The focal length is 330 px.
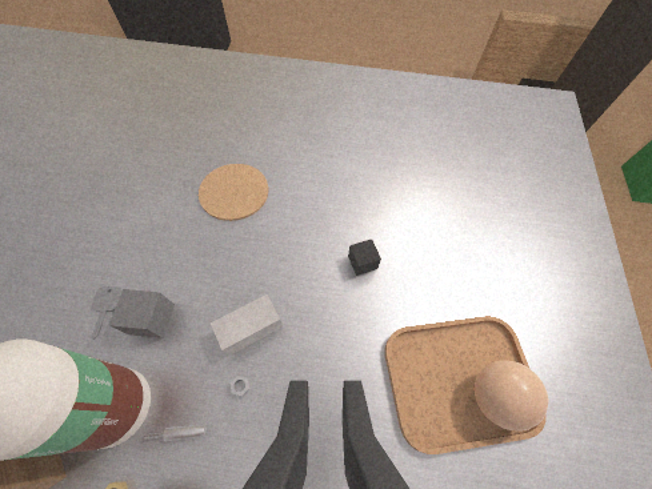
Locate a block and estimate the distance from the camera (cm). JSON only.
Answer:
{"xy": [246, 325], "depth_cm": 31.7}

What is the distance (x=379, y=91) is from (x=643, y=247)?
1632 mm

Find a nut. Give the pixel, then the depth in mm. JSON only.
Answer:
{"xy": [246, 389], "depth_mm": 307}

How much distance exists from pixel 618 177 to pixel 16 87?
2.214m

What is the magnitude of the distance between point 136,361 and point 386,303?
25.7 centimetres

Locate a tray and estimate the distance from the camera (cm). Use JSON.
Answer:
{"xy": [446, 383], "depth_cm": 31.6}

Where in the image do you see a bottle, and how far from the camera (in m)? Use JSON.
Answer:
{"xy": [23, 401], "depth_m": 0.187}

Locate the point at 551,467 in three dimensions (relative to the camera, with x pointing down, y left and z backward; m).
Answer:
(0.197, -0.200, -0.286)

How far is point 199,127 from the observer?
0.479m

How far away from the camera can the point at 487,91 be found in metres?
0.525

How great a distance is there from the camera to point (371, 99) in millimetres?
512

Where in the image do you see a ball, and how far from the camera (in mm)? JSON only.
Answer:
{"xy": [511, 395], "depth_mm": 262}

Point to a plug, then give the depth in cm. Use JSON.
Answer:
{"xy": [179, 433], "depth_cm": 28.8}

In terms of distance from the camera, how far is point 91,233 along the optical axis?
394 mm

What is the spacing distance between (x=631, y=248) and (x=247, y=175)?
5.800ft

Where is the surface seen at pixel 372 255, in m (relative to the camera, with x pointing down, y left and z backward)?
(0.012, -0.051, -0.356)

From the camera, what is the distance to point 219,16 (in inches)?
75.26

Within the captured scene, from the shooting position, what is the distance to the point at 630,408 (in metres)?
0.310

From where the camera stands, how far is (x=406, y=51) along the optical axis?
2100mm

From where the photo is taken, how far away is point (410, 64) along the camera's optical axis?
2038mm
